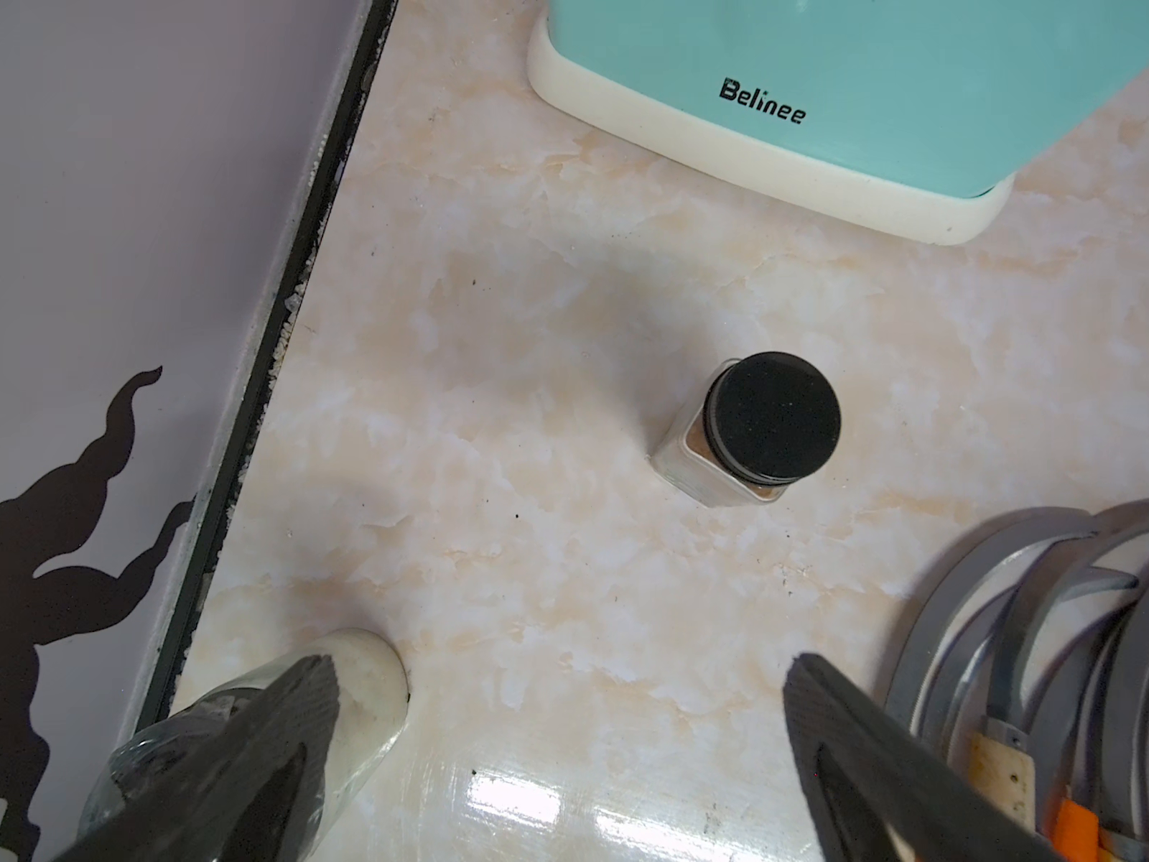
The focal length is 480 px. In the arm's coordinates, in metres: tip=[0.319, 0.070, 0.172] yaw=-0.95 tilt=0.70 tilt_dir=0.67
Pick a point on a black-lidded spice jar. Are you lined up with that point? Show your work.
Black-lidded spice jar: at (755, 428)
Where the gripper would land if lowered straight down: (567, 591)
Offset right in the picture ~ 0.064 m
Offset up in the picture ~ 0.059 m
Picture right, in the arm's axes = (cos(yaw), sin(yaw)) = (cos(-0.95), sin(-0.95)) = (0.582, -0.813)
Picture up, in the arm's axes = (-sin(yaw), cos(yaw)) = (0.813, 0.582)
Move = offset right * picture right + offset up * picture up = 0.064 * (0.582, -0.813) + 0.059 * (0.813, 0.582) = (0.085, -0.018) m
New position = tip + move = (0.319, 0.070) + (0.085, -0.018) = (0.404, 0.052) m
Distance to move = sqrt(0.085**2 + (-0.018)**2) = 0.087 m
Lined up (within 0.02 m)? 0.087 >= 0.02, so no
